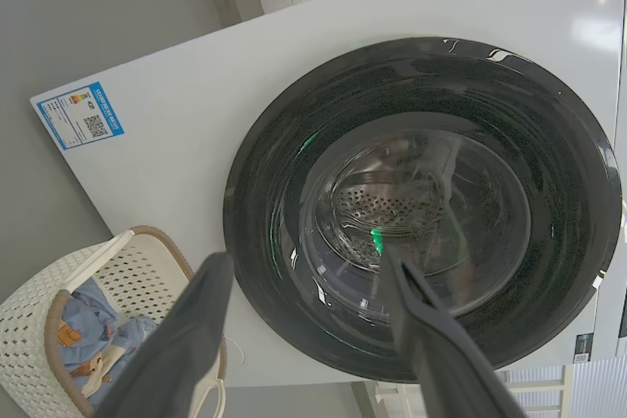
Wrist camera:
Width-wise, the blue sticker comes in at 6.5 cm.
Measured point to point, the blue sticker @ column 79, row 113 and the washing machine @ column 464, row 113 are 45.3 cm apart.
